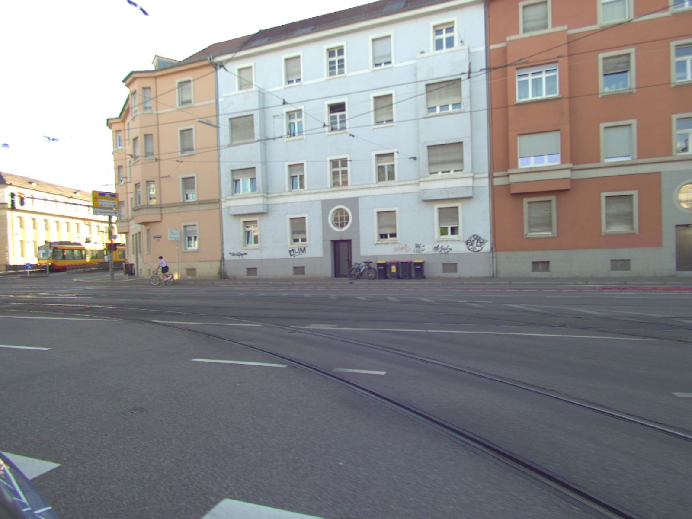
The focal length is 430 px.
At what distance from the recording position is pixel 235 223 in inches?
1168

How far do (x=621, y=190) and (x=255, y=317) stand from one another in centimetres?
1945

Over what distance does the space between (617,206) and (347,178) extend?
1513 centimetres

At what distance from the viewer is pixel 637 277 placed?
20946 mm

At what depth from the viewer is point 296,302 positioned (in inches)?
564

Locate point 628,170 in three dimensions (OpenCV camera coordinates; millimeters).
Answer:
(13827, -4260, 20992)

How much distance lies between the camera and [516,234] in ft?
75.5

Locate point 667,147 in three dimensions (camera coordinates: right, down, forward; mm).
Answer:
(15302, -5193, 20395)

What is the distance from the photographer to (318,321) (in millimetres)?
9744

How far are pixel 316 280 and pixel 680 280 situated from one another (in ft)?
61.9

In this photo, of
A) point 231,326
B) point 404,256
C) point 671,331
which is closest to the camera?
point 671,331

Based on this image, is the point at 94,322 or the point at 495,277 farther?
the point at 495,277

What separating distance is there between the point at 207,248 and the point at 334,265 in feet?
31.9

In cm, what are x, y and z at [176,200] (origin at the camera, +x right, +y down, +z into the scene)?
(-1239, -422, 3160)

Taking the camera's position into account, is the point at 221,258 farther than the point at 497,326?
Yes

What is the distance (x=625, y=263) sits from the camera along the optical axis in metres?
21.2

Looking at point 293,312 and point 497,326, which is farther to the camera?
point 293,312

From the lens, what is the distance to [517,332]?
7.55 metres

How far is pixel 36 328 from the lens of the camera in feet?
33.8

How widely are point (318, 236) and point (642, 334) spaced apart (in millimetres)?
21416

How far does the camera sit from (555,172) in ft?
71.0

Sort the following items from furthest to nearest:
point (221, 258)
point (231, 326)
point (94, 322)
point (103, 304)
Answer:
point (221, 258) → point (103, 304) → point (94, 322) → point (231, 326)

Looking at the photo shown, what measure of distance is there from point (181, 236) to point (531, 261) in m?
23.5
